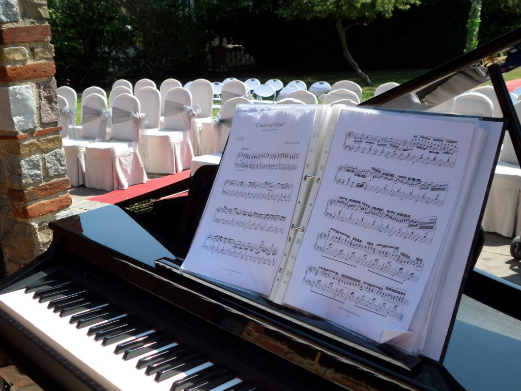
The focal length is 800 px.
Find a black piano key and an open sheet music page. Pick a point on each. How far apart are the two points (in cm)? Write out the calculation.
Black piano key: at (178, 369), depth ≈ 118.5 cm
Open sheet music page: at (381, 218), depth ≈ 110.3 cm
Offset in the image plane ≈ 36.3 cm
Depth offset = 118.5 - 110.3 = 8.2 cm
Distance = √(offset in the image plane² + depth offset²) = √(36.3² + 8.2²) = 37.2 cm
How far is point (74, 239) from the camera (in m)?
1.462
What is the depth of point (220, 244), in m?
1.241
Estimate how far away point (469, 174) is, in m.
1.073
